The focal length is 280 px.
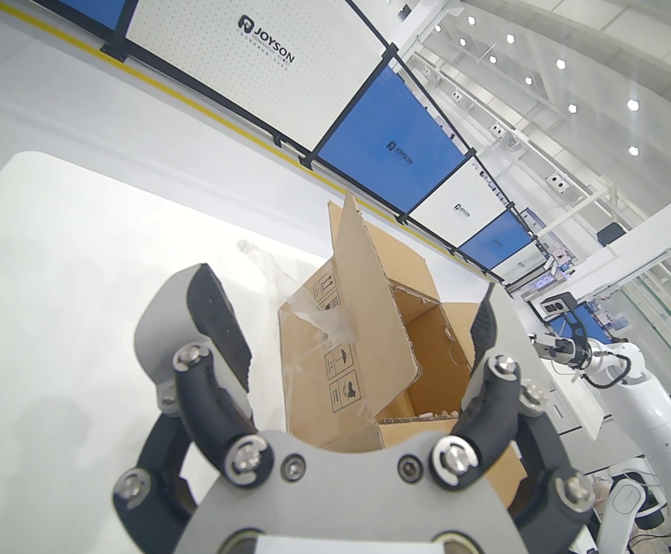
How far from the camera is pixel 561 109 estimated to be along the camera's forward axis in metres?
5.332

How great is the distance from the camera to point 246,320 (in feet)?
1.485

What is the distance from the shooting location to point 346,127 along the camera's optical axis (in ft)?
7.961

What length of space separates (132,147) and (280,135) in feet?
4.119

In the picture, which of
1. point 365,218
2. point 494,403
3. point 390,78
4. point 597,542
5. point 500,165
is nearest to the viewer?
point 494,403

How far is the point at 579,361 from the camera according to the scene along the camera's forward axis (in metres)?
0.522

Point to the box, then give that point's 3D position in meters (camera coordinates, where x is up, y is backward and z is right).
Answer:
(352,374), at (-0.109, -0.312, 0.020)

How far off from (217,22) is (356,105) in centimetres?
112.4

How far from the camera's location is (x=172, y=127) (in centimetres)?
164.8

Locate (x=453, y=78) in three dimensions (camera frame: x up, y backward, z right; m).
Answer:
(4.461, -5.841, 2.616)

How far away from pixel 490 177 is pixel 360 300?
366.8 cm

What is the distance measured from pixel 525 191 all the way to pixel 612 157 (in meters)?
1.817

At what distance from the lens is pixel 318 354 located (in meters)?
0.374

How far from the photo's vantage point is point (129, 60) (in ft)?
5.681

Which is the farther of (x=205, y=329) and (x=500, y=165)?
(x=500, y=165)

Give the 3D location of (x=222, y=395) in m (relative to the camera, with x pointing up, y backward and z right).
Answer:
(-0.032, -0.076, -0.030)

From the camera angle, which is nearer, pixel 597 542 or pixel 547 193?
pixel 597 542

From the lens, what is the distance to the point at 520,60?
5199 mm
